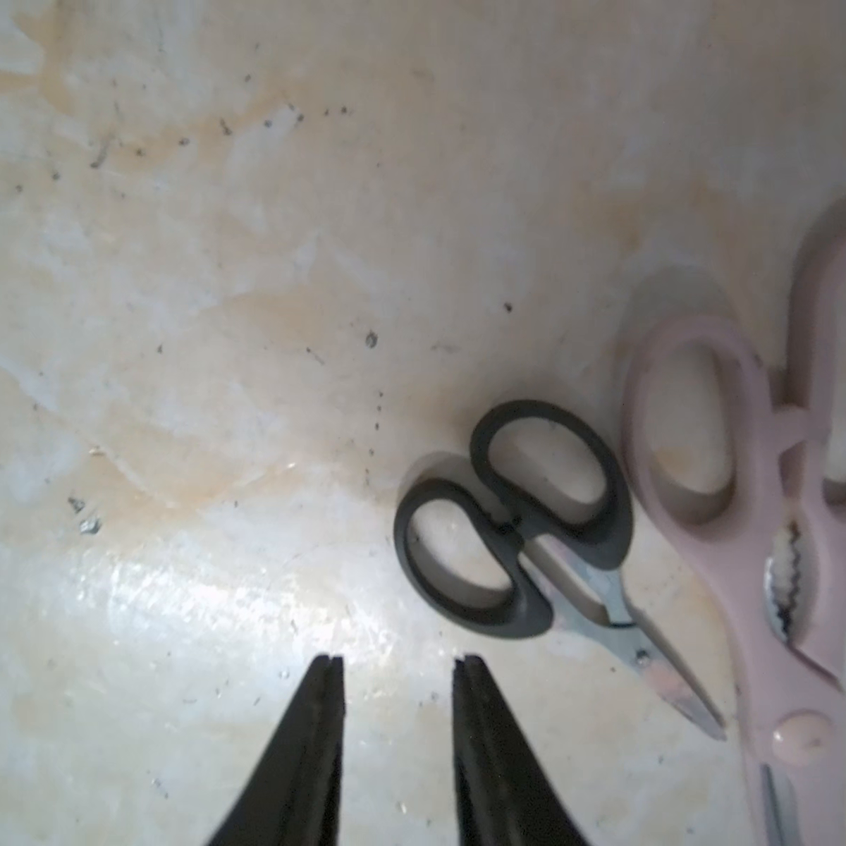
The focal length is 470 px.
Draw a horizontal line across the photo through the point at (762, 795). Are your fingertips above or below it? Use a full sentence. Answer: The fingertips appear above the point at (762, 795) in the photo.
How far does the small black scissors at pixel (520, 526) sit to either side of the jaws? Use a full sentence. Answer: Compared with the fingertips, the small black scissors at pixel (520, 526) sit off to the side by 3.7 centimeters right.
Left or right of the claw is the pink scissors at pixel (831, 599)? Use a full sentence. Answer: The side of the gripper that the pink scissors at pixel (831, 599) is on is the right.
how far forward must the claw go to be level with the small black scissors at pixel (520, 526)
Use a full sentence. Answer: The approach-axis offset between the TCP and the small black scissors at pixel (520, 526) is 3.9 centimeters.
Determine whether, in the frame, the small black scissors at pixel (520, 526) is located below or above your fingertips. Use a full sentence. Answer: The small black scissors at pixel (520, 526) appears above the fingertips in the frame.
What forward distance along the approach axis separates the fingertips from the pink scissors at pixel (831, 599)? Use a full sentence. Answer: The along-axis distance from the fingertips to the pink scissors at pixel (831, 599) works out to 3.0 centimeters.
